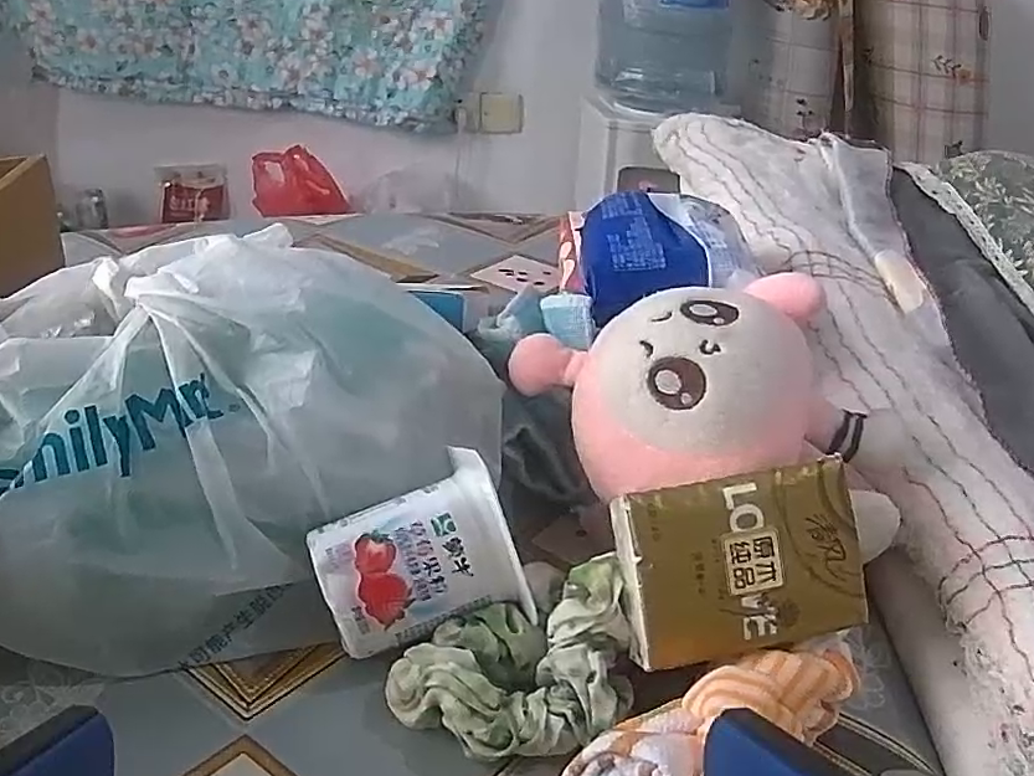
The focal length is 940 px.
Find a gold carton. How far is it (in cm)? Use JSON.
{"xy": [741, 564], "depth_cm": 28.7}
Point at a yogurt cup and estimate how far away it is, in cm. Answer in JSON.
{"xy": [418, 570], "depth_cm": 32.1}
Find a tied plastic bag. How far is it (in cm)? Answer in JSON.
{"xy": [170, 464], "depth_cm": 33.1}
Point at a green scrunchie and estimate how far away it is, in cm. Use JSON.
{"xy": [505, 676], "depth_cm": 31.8}
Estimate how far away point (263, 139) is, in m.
1.948
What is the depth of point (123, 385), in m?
0.337
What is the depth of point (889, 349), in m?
0.426
